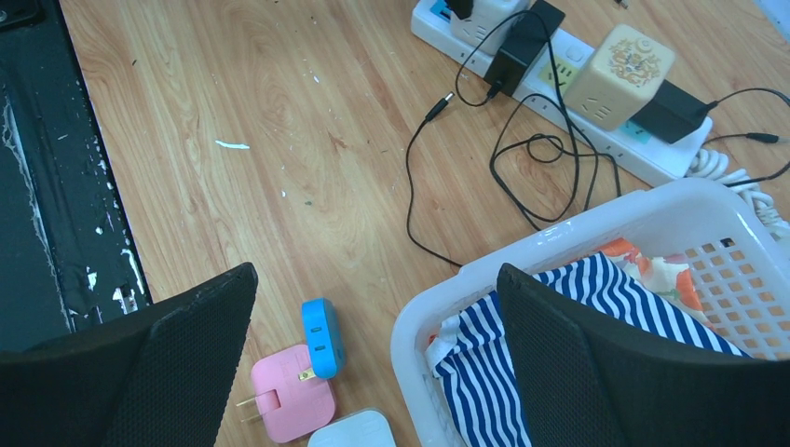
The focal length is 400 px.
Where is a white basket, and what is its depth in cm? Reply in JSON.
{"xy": [675, 219], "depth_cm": 29.0}
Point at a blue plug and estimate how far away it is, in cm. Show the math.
Location: (320, 317)
Edges: (321, 378), (325, 299)
Size in the image = sqrt((325 - 321)**2 + (378 - 299)**2) = 79 px
Actual size ~ 5.4 cm
Depth = focal length * actual size / size in the image = 400 * 5.4 / 79 = 27.3 cm
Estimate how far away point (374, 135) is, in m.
0.392
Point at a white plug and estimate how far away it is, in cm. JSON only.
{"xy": [469, 28], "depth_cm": 36.7}
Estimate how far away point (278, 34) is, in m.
0.420
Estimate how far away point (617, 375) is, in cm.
7.0
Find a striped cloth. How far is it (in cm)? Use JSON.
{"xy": [468, 354], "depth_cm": 27.1}
